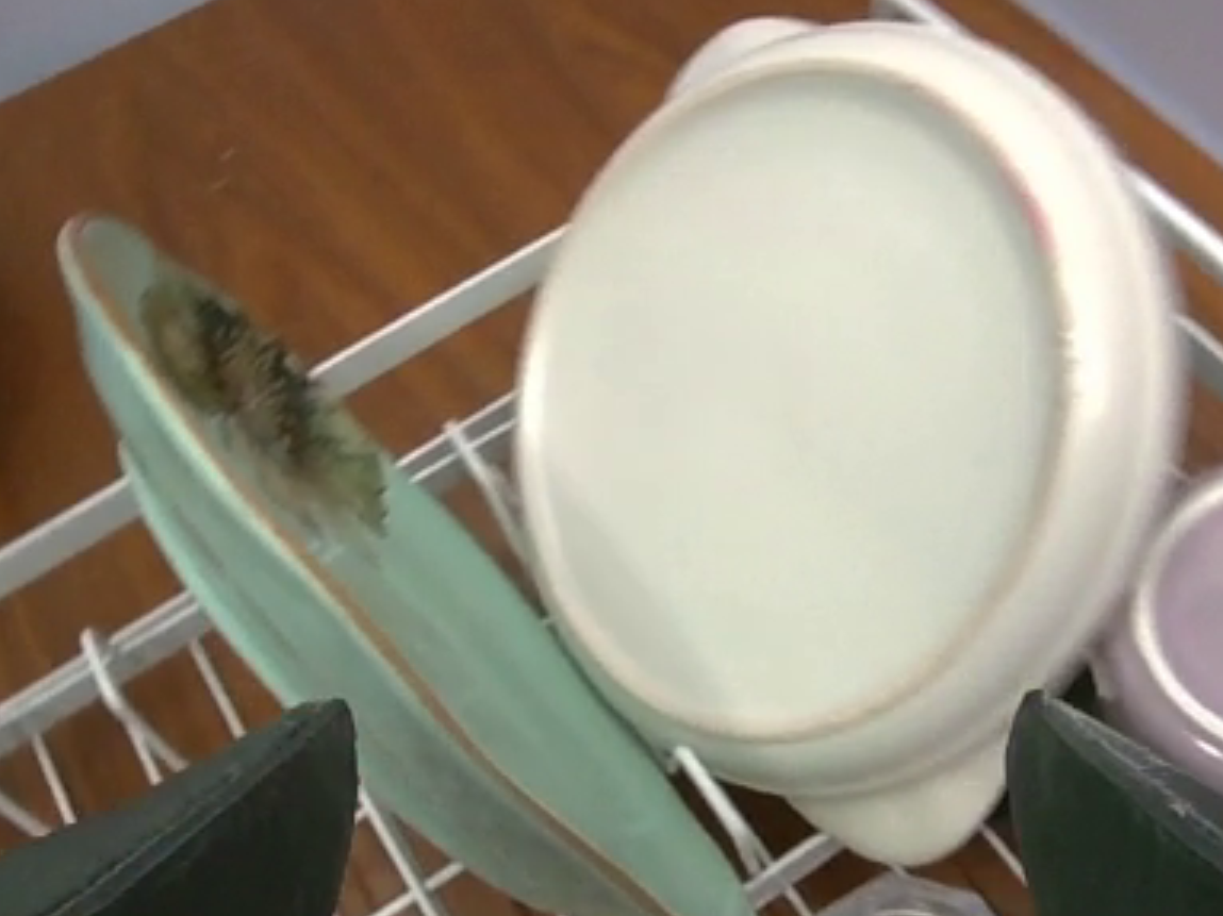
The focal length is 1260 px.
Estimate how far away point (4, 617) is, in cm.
44.0
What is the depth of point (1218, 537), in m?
0.264
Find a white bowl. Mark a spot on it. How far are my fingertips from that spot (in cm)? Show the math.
Where the fingertips would meet: at (677, 726), depth ≈ 14.9 cm
White bowl: at (850, 394), depth ≈ 27.8 cm
Forward = object depth - fingertip depth = 27.8 - 14.9 = 12.9 cm
Right of the fingertips ≈ 3.7 cm
Down from the fingertips ≈ -5.8 cm
Straight-line distance = √(forward² + right² + down²) = √(12.9² + 3.7² + (-5.8)²) = 14.6 cm
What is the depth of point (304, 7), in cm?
57.8
